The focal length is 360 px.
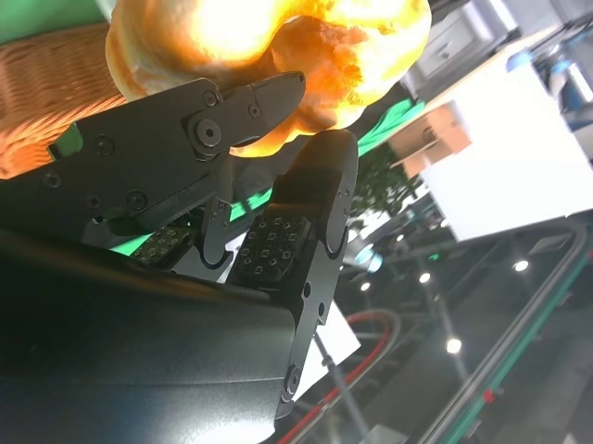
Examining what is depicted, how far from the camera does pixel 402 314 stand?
17.399 feet

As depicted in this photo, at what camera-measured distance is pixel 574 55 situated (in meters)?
2.177

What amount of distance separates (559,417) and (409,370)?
59.13 inches

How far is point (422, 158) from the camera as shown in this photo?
8.373 ft

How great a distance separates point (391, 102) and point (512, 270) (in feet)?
14.071

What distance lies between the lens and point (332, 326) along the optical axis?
7.040ft

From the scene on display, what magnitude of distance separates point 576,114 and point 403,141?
3.622ft

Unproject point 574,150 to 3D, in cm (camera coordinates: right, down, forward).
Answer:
(155.1, -40.2, 202.2)

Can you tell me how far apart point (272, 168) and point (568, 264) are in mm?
3823

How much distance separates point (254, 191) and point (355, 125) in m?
0.429

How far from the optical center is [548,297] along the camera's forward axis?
3.464 meters

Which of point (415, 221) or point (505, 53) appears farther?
point (415, 221)

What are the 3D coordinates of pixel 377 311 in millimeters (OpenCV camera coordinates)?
(1239, 1454, 5796)

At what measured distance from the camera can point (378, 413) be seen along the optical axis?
12.060 feet

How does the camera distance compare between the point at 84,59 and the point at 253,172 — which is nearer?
the point at 84,59

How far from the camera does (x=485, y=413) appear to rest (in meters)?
3.162

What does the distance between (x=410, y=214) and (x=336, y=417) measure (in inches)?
128.93

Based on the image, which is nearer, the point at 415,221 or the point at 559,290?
the point at 559,290

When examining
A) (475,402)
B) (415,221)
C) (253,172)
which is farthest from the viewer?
(415,221)

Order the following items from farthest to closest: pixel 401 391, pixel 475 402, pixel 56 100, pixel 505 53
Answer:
pixel 401 391 > pixel 475 402 > pixel 505 53 > pixel 56 100

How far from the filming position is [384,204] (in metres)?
4.886

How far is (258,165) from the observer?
1.067 m

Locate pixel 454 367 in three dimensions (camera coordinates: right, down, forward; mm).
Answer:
(1582, 1511, 3678)
